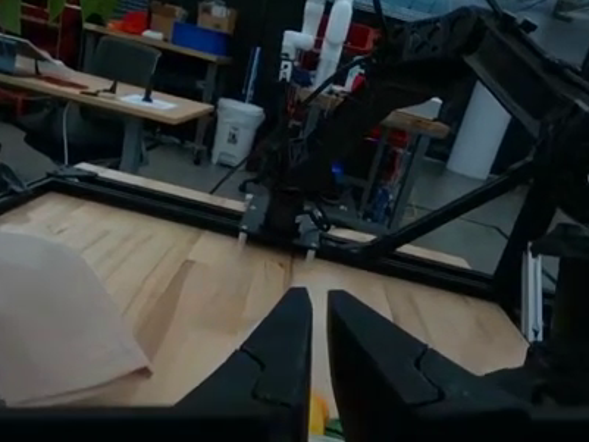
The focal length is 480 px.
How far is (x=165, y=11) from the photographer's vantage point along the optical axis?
15.225ft

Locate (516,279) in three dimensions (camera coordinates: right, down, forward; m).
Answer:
(0.361, 0.096, 0.784)

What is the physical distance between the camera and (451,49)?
16.89 inches

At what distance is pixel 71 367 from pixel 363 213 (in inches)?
132.33

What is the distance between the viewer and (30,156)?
10.727 ft

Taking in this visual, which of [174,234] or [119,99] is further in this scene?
[119,99]

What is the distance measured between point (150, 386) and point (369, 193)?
3.267 metres

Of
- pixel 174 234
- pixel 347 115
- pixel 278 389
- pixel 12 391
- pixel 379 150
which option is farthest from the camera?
pixel 379 150

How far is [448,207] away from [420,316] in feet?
0.622

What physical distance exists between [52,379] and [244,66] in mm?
4823

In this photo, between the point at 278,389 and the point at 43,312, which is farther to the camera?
the point at 43,312

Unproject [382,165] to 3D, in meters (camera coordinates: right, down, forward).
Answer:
(0.653, -0.414, 3.584)

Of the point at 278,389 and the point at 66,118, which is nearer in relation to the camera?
the point at 278,389

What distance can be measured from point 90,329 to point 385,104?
0.378m

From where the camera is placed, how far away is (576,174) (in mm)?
312

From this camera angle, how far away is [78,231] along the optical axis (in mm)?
675

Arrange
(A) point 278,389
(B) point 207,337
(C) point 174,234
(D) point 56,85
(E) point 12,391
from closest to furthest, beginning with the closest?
(A) point 278,389 → (E) point 12,391 → (B) point 207,337 → (C) point 174,234 → (D) point 56,85

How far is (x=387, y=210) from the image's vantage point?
11.514 ft

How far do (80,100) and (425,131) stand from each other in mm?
1940

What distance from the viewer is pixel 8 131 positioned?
354.8cm

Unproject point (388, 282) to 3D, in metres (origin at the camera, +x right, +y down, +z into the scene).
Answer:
(0.154, 0.102, 0.786)

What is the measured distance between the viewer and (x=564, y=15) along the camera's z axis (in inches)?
200.72

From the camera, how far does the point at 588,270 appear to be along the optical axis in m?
0.292
